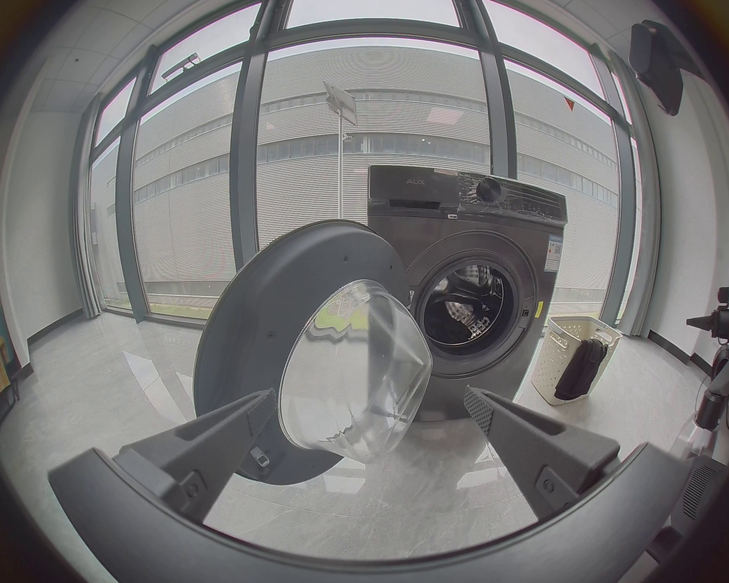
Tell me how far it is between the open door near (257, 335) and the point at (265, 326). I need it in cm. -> 1 cm
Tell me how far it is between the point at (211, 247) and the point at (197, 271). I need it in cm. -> 25 cm
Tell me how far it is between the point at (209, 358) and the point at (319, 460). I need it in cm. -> 27 cm
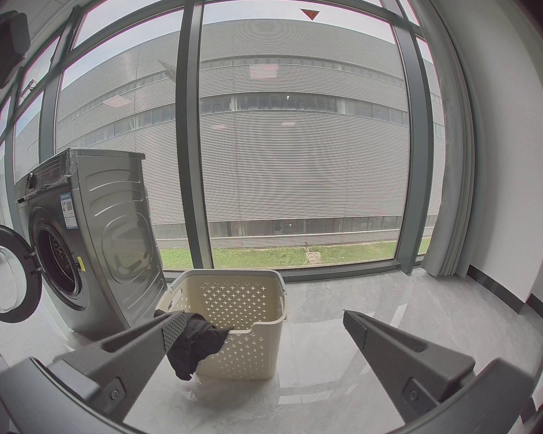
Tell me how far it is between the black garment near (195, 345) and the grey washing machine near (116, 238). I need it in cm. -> 47 cm
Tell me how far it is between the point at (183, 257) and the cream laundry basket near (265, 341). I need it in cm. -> 87 cm
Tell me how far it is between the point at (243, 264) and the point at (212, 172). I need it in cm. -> 61 cm
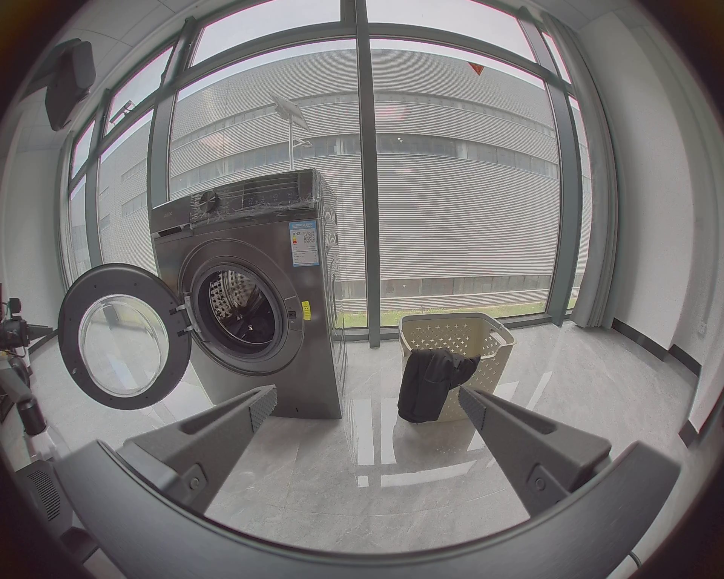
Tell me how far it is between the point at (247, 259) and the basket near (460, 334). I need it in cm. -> 82 cm
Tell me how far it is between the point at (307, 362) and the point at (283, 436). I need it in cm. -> 35 cm
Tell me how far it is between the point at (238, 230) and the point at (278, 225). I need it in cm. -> 12 cm
